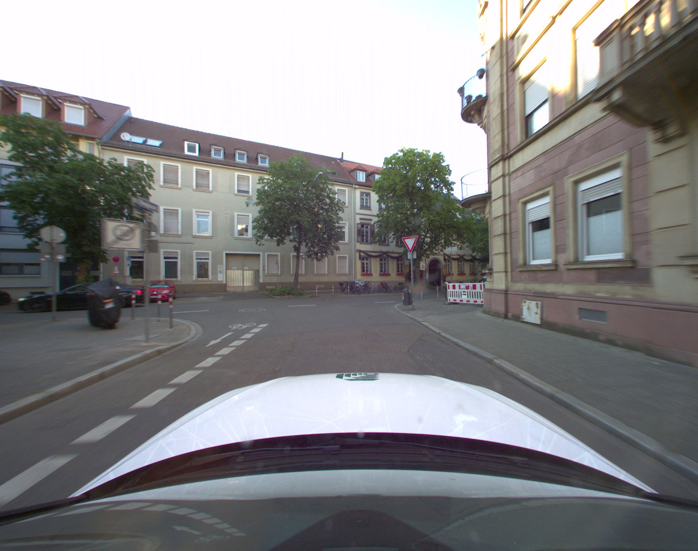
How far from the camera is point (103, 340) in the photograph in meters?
6.57

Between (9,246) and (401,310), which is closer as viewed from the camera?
(401,310)

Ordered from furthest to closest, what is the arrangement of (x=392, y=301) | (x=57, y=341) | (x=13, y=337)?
(x=392, y=301)
(x=13, y=337)
(x=57, y=341)

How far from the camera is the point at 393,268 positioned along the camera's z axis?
3216cm

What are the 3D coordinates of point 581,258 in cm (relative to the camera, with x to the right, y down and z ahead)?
(525, -36, 603)

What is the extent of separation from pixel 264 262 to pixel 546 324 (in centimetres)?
2367

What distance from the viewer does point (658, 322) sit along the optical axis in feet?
14.0

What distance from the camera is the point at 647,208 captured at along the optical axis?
4565 mm

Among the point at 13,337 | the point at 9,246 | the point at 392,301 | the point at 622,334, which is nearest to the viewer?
the point at 622,334

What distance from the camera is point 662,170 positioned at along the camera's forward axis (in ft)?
14.0

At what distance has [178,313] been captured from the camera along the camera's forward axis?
11.5 metres

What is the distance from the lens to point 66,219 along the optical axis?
1435cm

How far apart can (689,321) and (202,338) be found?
31.3 ft

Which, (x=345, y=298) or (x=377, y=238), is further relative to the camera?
(x=377, y=238)

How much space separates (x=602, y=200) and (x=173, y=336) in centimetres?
1167

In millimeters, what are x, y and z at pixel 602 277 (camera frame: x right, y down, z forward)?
(5138, 73, 5398)

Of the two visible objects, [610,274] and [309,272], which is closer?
[610,274]

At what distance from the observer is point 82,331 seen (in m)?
7.46

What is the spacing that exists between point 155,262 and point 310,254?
13.4 meters

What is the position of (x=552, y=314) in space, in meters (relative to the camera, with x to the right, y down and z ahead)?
(4.98, 1.00, 6.55)

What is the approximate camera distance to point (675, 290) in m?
4.11

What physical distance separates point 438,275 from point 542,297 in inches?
1191

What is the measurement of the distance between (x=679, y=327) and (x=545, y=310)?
2.76m
